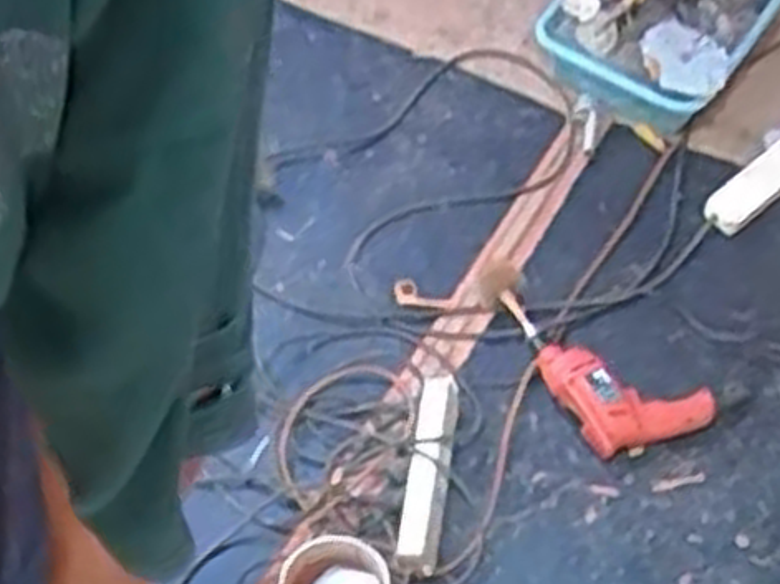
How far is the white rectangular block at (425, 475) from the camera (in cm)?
145.7
